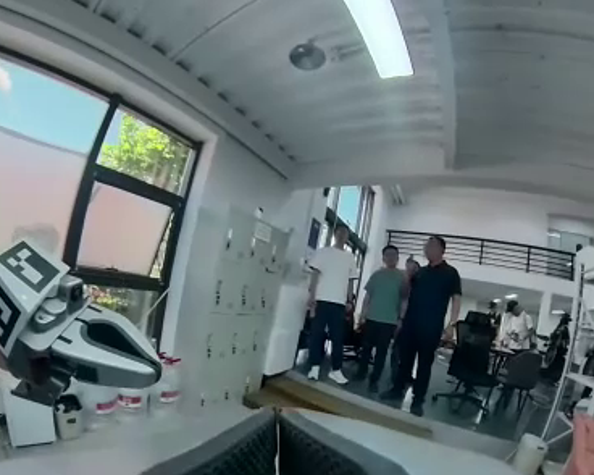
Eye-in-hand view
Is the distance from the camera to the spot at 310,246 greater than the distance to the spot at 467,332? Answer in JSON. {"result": true}
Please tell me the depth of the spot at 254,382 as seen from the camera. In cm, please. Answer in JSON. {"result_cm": 274}
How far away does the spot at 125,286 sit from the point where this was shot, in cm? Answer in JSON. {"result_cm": 225}
